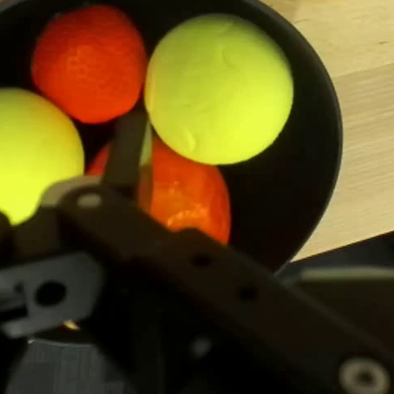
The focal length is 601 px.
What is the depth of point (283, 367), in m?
0.070
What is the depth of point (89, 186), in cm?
11.7
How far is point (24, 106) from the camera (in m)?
0.219
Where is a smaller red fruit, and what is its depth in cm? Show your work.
Pixel: (88, 62)
Endpoints: (47, 24), (138, 99)
Apparent size = √((138 − 47)² + (99 − 24)²) = 118 px
Physical size ≈ 4.4 cm
Distance from the camera = focal length × physical size ÷ apparent size = 601 × 4.4 ÷ 118 = 22.4 cm
